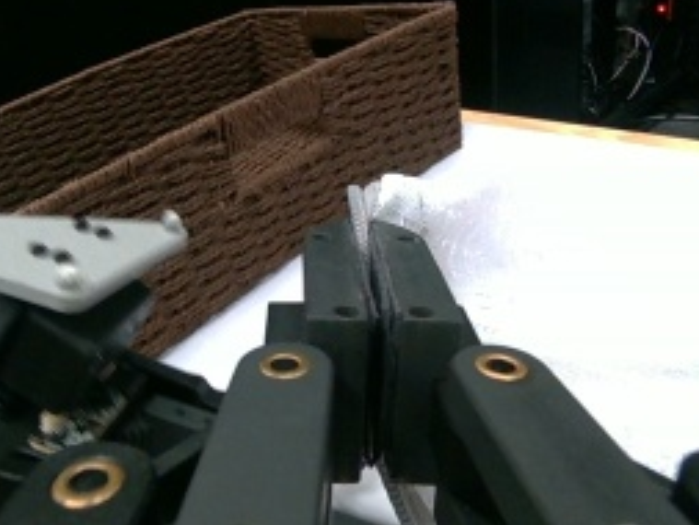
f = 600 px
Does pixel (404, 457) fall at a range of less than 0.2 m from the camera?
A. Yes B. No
A. Yes
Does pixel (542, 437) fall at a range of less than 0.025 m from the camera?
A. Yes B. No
B. No
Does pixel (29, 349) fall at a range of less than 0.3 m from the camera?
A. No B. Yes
B. Yes
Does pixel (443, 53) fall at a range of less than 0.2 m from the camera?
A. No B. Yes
A. No
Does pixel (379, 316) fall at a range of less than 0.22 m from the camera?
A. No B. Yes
B. Yes
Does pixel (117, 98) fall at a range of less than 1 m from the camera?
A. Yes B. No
A. Yes
